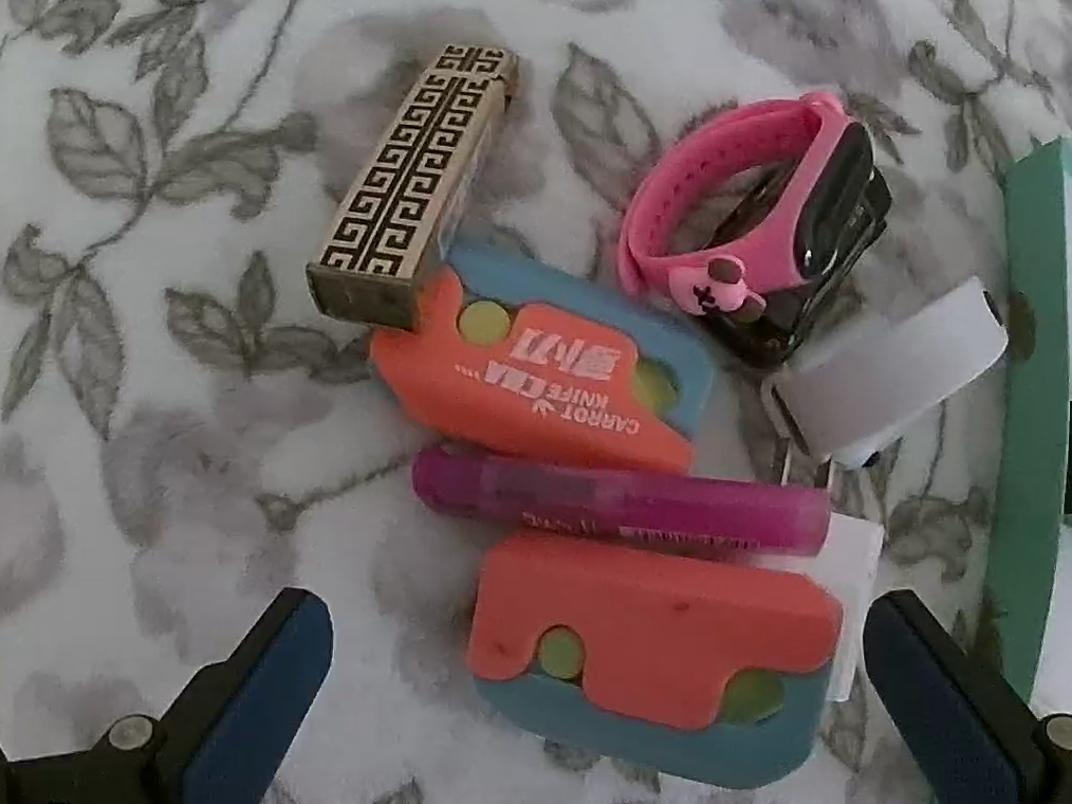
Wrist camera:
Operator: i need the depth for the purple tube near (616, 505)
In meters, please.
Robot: around 0.119 m
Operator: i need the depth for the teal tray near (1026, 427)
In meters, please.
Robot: around 0.166 m
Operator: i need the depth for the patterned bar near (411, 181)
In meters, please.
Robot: around 0.116 m
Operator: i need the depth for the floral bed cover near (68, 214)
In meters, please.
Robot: around 0.125 m
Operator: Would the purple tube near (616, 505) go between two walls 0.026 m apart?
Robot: yes
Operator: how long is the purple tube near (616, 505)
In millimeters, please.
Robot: around 81 mm
